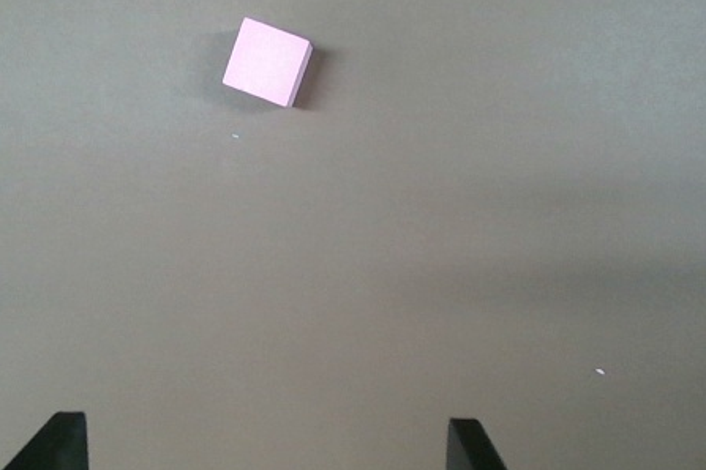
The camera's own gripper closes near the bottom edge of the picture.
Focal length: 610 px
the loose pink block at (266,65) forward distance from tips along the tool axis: 14.9 inches
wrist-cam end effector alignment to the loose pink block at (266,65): 1.0 inches left, 6.3 inches up
